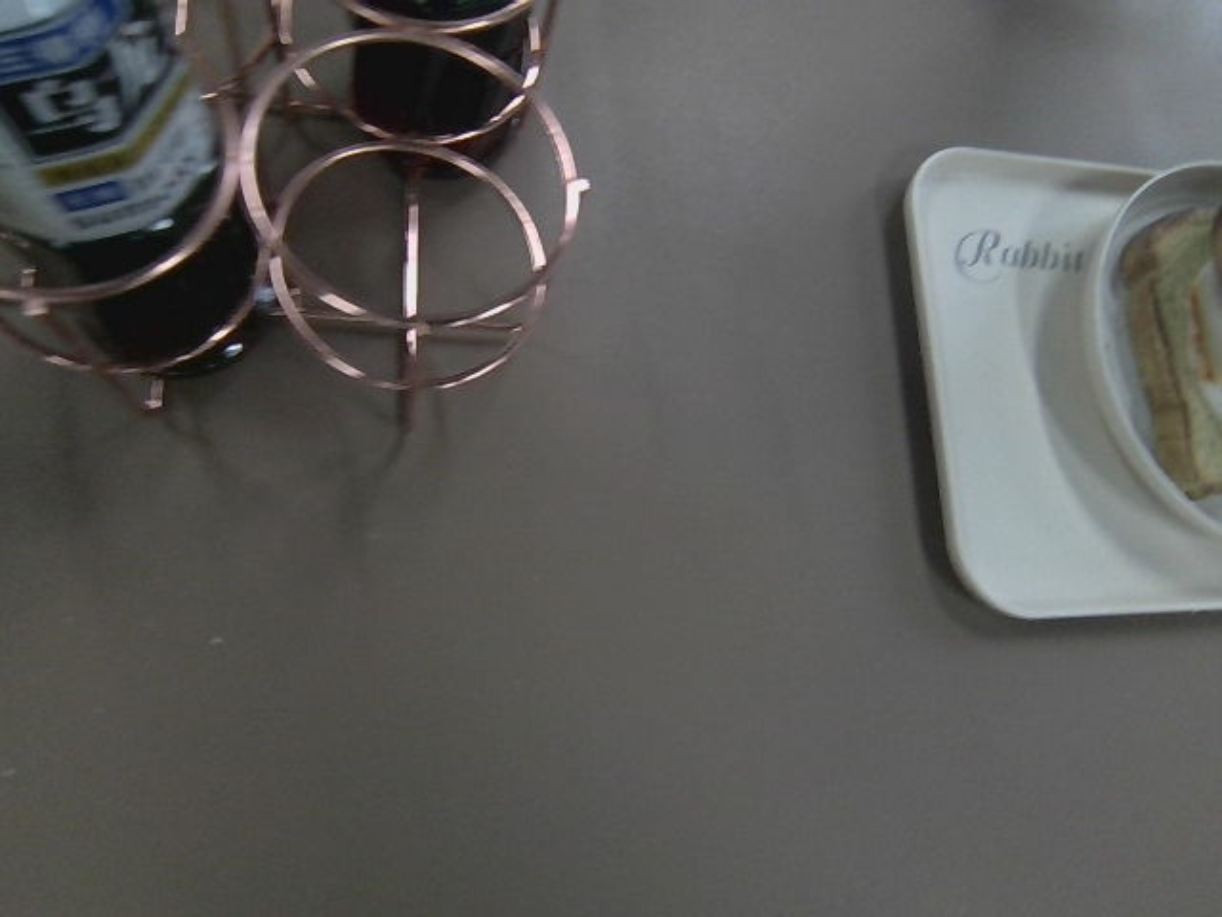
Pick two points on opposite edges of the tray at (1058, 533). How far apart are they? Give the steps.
Actual size ~ 21.9 cm
Edge pixels: (1034, 157), (1093, 615)
Size in pixels = sqrt((1093 - 1034)**2 + (615 - 157)**2) = 462 px
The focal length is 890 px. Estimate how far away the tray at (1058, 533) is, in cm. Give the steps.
Depth = focal length * actual size / size in pixels = 890 * 21.9 / 462 = 42.2 cm
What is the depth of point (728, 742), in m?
0.345
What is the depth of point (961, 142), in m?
0.431
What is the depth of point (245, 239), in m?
0.266
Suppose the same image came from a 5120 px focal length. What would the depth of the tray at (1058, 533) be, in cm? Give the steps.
Depth = focal length * actual size / size in pixels = 5120 * 21.9 / 462 = 242.7 cm
